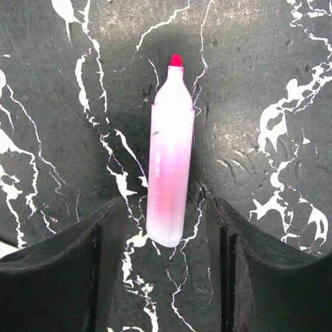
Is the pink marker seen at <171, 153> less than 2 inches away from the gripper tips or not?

Yes

